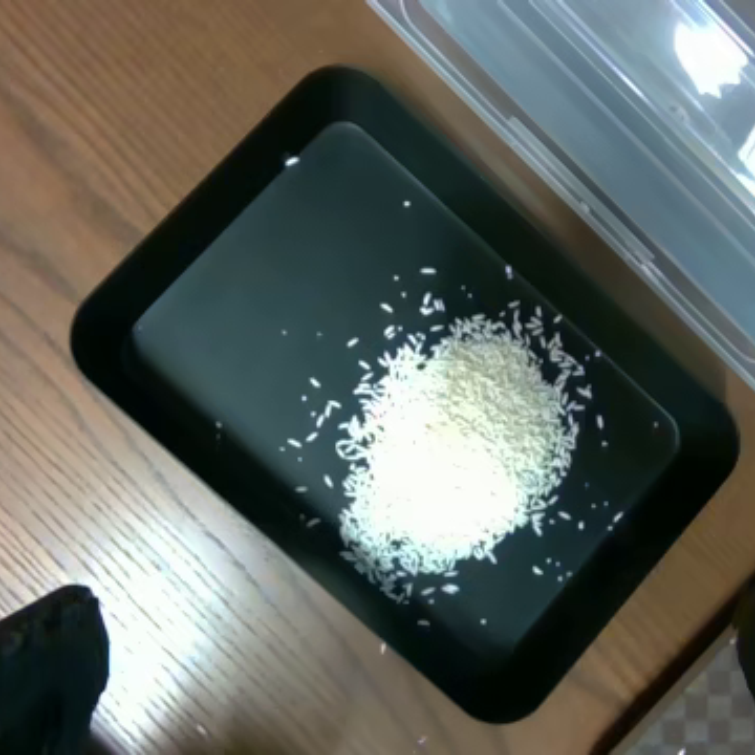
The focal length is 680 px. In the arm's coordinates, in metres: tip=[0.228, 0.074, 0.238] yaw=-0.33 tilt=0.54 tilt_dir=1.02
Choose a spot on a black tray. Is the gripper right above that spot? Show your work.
Black tray: pixel (344, 202)
Going straight down, the gripper lands at: (350, 478)
Offset right in the image ≈ -0.006 m
Offset up in the image ≈ 0.140 m
Image right, in the arm's axes = (cos(yaw), sin(yaw)) = (cos(-0.33), sin(-0.33)) = (0.946, -0.324)
Image up, in the arm's axes = (-sin(yaw), cos(yaw)) = (0.324, 0.946)
Move = offset right · image right + offset up · image up = -0.006 · (0.946, -0.324) + 0.140 · (0.324, 0.946) = (0.040, 0.134) m
New position = tip + move = (0.228, 0.074) + (0.040, 0.134) = (0.268, 0.208) m
Distance to move = √(0.040² + 0.134²) = 0.140 m
Lined up (within 0.02 m)? 0.140 ≥ 0.02, so no
